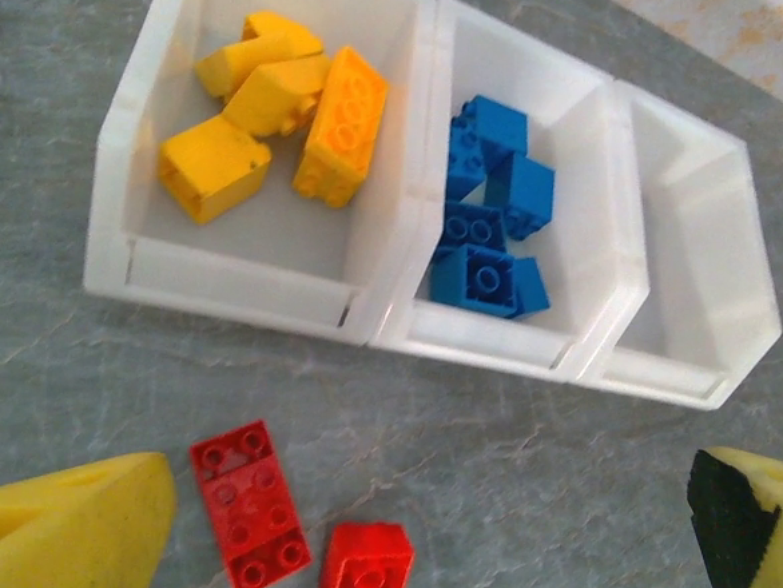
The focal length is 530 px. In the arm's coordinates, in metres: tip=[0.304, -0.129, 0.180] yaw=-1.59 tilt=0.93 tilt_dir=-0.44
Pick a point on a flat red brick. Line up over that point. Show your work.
Flat red brick: at (251, 503)
Spot straight below the gripper: (261, 483)
Offset right in the image ≈ -0.003 m
Offset up in the image ≈ -0.007 m
Image right, in the arm's axes = (cos(yaw), sin(yaw)) = (cos(-1.59), sin(-1.59)) = (-0.019, -1.000)
Image up, in the arm's axes = (-sin(yaw), cos(yaw)) = (1.000, -0.019)
Move = offset right × image right + offset up × image up = -0.003 × (-0.019, -1.000) + (-0.007) × (1.000, -0.019) = (-0.007, 0.003) m
New position = tip + move = (0.304, -0.129) + (-0.007, 0.003) = (0.297, -0.126) m
Distance to move = √((-0.007)² + 0.003²) = 0.008 m
Lined up already (within 0.02 m)? 0.008 < 0.02, so yes
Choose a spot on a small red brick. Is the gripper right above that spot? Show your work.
Small red brick: at (364, 564)
Spot straight below the gripper: (261, 483)
Offset right in the image ≈ 0.044 m
Offset up in the image ≈ -0.031 m
Image right, in the arm's axes = (cos(yaw), sin(yaw)) = (cos(-1.59), sin(-1.59)) = (-0.019, -1.000)
Image up, in the arm's axes = (-sin(yaw), cos(yaw)) = (1.000, -0.019)
Move = offset right × image right + offset up × image up = 0.044 × (-0.019, -1.000) + (-0.031) × (1.000, -0.019) = (-0.032, -0.043) m
New position = tip + move = (0.304, -0.129) + (-0.032, -0.043) = (0.272, -0.172) m
Distance to move = √((-0.032)² + (-0.043)²) = 0.054 m
Lined up (within 0.02 m)? 0.054 ≥ 0.02, so no
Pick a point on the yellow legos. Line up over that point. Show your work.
Yellow legos: at (274, 110)
Spot straight below the gripper: (261, 483)
Offset right in the image ≈ -0.016 m (measured parallel to the ground, though from here the point appears right of the landing spot)
Offset up in the image ≈ 0.165 m
Image right, in the arm's axes = (cos(yaw), sin(yaw)) = (cos(-1.59), sin(-1.59)) = (-0.019, -1.000)
Image up, in the arm's axes = (-sin(yaw), cos(yaw)) = (1.000, -0.019)
Move = offset right × image right + offset up × image up = -0.016 × (-0.019, -1.000) + 0.165 × (1.000, -0.019) = (0.165, 0.013) m
New position = tip + move = (0.304, -0.129) + (0.165, 0.013) = (0.469, -0.116) m
Distance to move = √(0.165² + 0.013²) = 0.166 m
Lined up already (within 0.02 m)? 0.166 ≥ 0.02, so no
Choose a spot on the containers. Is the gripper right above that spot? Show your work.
Containers: at (242, 275)
Spot straight below the gripper: (261, 483)
Offset right in the image ≈ -0.021 m
Offset up in the image ≈ 0.082 m
Image right, in the arm's axes = (cos(yaw), sin(yaw)) = (cos(-1.59), sin(-1.59)) = (-0.019, -1.000)
Image up, in the arm's axes = (-sin(yaw), cos(yaw)) = (1.000, -0.019)
Move = offset right × image right + offset up × image up = -0.021 × (-0.019, -1.000) + 0.082 × (1.000, -0.019) = (0.082, 0.019) m
New position = tip + move = (0.304, -0.129) + (0.082, 0.019) = (0.386, -0.110) m
Distance to move = √(0.082² + 0.019²) = 0.084 m
Lined up (within 0.02 m)? 0.084 ≥ 0.02, so no
